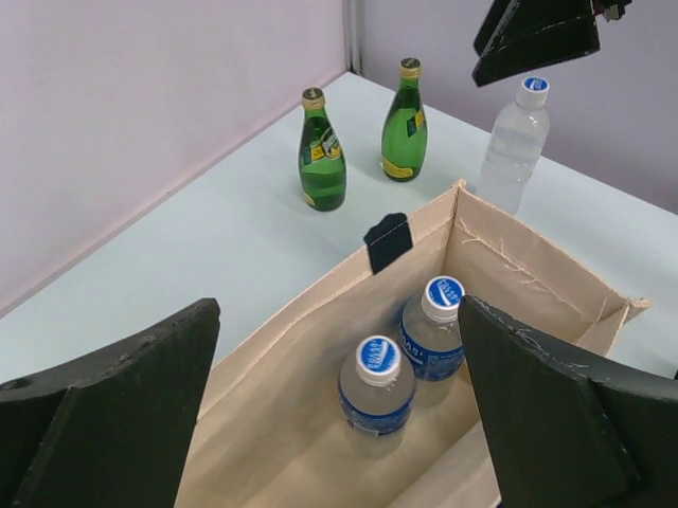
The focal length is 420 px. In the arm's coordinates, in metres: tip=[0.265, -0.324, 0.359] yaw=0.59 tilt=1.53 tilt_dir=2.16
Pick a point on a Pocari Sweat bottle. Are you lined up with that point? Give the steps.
Pocari Sweat bottle: at (377, 383)
Spot straight below the gripper: (362, 475)
Error right in the image: about 0.016 m
Error up in the image: about 0.027 m
Image right, in the arm's axes = (cos(yaw), sin(yaw)) = (cos(0.59), sin(0.59)) = (0.831, 0.556)
Image up, in the arm's axes = (-sin(yaw), cos(yaw)) = (-0.556, 0.831)
Move = error right * image right + error up * image up = 0.016 * (0.831, 0.556) + 0.027 * (-0.556, 0.831) = (-0.002, 0.031) m
New position = tip + move = (0.265, -0.324) + (-0.002, 0.031) = (0.263, -0.293) m
Distance to move = sqrt((-0.002)^2 + 0.031^2) = 0.031 m
Lined up (within 0.02 m)? 0.031 >= 0.02, so no
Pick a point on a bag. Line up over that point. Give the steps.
Bag: at (273, 443)
Spot straight below the gripper: (362, 475)
Error right in the image: about -0.078 m
Error up in the image: about 0.013 m
Image right, in the arm's axes = (cos(yaw), sin(yaw)) = (cos(0.59), sin(0.59)) = (0.831, 0.556)
Image up, in the arm's axes = (-sin(yaw), cos(yaw)) = (-0.556, 0.831)
Move = error right * image right + error up * image up = -0.078 * (0.831, 0.556) + 0.013 * (-0.556, 0.831) = (-0.072, -0.033) m
New position = tip + move = (0.265, -0.324) + (-0.072, -0.033) = (0.193, -0.357) m
Distance to move = sqrt((-0.072)^2 + (-0.033)^2) = 0.079 m
Lined up before moving (within 0.02 m)? 0.079 >= 0.02, so no
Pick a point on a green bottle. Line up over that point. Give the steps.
Green bottle: at (321, 153)
Spot straight below the gripper: (362, 475)
Error right in the image: about -0.039 m
Error up in the image: about 0.363 m
Image right, in the arm's axes = (cos(yaw), sin(yaw)) = (cos(0.59), sin(0.59)) = (0.831, 0.556)
Image up, in the arm's axes = (-sin(yaw), cos(yaw)) = (-0.556, 0.831)
Move = error right * image right + error up * image up = -0.039 * (0.831, 0.556) + 0.363 * (-0.556, 0.831) = (-0.234, 0.280) m
New position = tip + move = (0.265, -0.324) + (-0.234, 0.280) = (0.031, -0.044) m
Distance to move = sqrt((-0.234)^2 + 0.280^2) = 0.365 m
Lined up before moving (within 0.02 m)? 0.365 >= 0.02, so no
